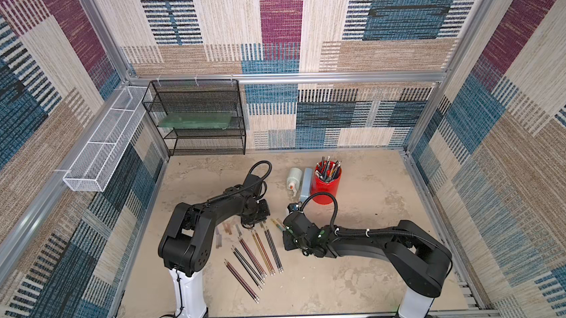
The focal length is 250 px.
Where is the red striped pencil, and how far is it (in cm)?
(233, 268), 87.2 cm
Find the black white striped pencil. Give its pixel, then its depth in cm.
(237, 256), 90.1 cm
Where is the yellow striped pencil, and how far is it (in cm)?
(253, 234), 95.6 cm
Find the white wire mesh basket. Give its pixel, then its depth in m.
(93, 170), 0.713 m
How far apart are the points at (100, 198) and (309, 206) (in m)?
0.73
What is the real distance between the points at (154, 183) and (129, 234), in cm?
27.7
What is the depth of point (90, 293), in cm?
76.5
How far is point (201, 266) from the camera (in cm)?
53.1
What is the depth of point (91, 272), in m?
0.77
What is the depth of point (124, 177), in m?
0.94
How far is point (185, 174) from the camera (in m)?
1.16
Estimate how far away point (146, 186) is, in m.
1.09
